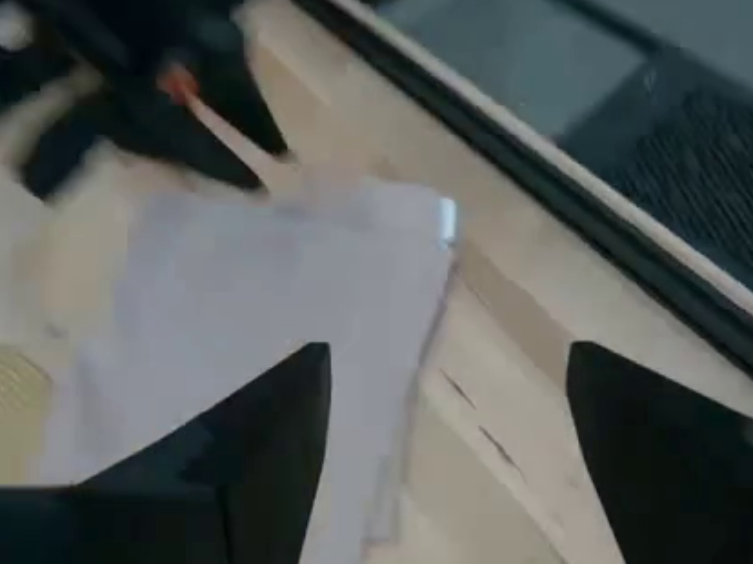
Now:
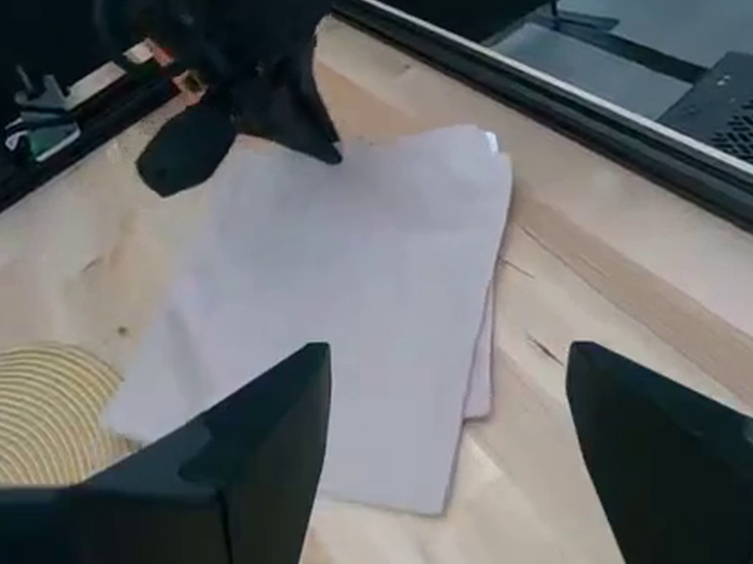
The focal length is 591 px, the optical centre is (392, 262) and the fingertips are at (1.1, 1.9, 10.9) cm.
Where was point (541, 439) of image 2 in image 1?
[467, 490]
